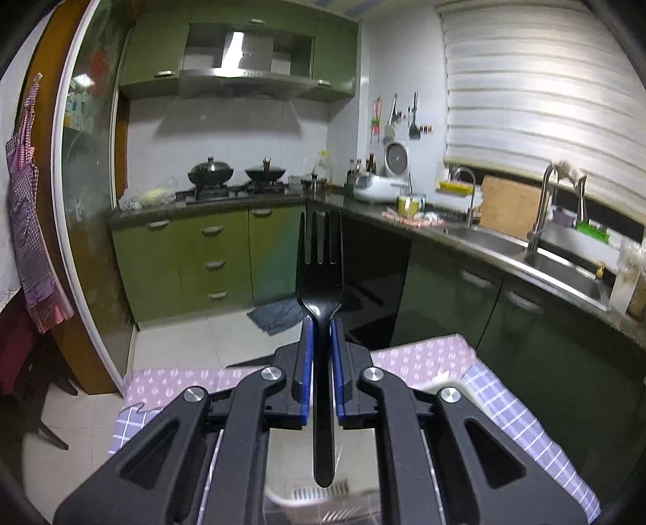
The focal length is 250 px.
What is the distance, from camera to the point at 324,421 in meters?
0.105

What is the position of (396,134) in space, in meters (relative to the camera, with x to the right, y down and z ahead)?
(0.535, -0.922, 1.522)

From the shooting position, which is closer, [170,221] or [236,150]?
[170,221]

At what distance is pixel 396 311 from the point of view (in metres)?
1.065

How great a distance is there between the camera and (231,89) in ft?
4.462

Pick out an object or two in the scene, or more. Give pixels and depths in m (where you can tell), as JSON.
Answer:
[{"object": "steel sink", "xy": [565, 263]}, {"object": "black fork", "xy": [319, 278], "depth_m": 0.129}]

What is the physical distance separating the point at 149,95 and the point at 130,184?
69.9 cm

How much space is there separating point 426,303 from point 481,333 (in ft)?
0.862

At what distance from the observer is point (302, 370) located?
8.5 centimetres

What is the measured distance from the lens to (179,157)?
153.8cm

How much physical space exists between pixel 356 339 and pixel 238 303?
0.850 metres

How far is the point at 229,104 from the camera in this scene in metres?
1.565

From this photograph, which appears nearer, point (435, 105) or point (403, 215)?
point (403, 215)

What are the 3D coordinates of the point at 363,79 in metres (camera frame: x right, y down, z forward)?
(0.346, -1.500, 1.577)

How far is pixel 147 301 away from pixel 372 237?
1419 mm

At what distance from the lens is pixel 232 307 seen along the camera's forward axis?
166.1cm

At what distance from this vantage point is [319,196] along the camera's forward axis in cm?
163.7
